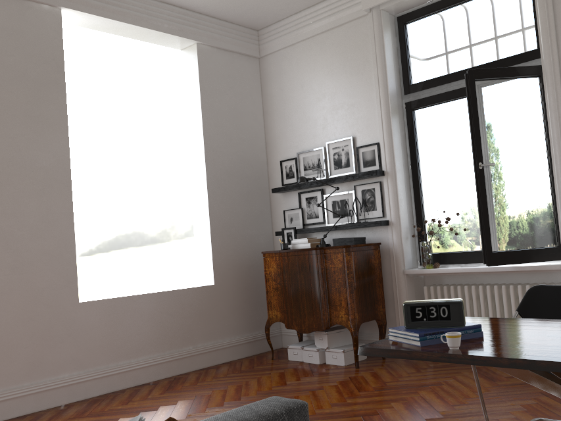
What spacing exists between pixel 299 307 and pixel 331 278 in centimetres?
50

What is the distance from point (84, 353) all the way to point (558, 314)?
3.96 metres

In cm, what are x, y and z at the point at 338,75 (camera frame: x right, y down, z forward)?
(65, -152, 658)

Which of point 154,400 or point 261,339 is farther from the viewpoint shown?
point 261,339

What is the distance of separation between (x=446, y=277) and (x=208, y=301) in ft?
8.44

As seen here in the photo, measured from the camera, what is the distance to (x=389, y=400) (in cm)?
449

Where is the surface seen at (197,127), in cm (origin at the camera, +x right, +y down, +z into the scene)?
(-95, -95, 670)

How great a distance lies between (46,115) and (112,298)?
1.82 meters

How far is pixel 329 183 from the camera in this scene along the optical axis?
6521 mm

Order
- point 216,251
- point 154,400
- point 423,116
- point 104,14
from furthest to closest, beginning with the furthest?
point 216,251
point 423,116
point 104,14
point 154,400

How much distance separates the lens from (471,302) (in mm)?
5728

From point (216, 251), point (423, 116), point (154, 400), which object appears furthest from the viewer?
point (216, 251)

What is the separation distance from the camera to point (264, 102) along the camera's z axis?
7389 mm

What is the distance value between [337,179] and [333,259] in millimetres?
989

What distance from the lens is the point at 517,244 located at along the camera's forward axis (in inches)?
204

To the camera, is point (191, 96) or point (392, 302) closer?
point (392, 302)

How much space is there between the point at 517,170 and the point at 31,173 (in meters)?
4.31

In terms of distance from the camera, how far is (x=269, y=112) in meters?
7.33

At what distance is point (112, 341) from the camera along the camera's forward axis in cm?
553

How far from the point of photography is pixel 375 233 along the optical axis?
6265 mm

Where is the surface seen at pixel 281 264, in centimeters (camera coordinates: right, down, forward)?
(1, 58, 626)

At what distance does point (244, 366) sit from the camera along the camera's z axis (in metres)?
6.19

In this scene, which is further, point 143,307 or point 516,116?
point 143,307
